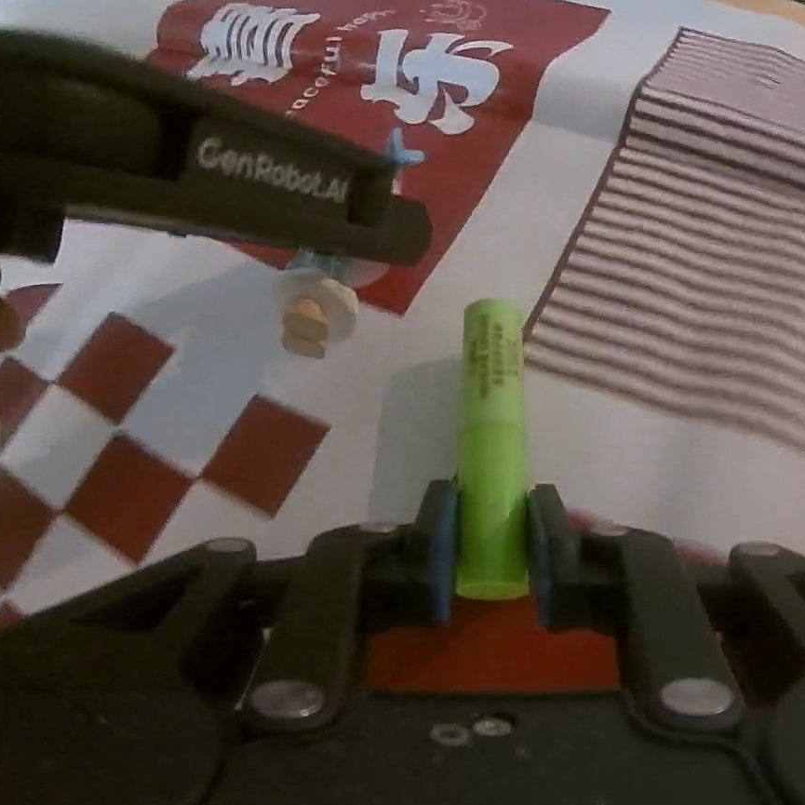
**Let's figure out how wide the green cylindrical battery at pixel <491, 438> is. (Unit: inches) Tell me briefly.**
The green cylindrical battery at pixel <491, 438> is approximately 0.5 inches in width.

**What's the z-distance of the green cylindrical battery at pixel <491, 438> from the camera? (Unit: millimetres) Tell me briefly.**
The range from the camera to the green cylindrical battery at pixel <491, 438> is 141 millimetres.

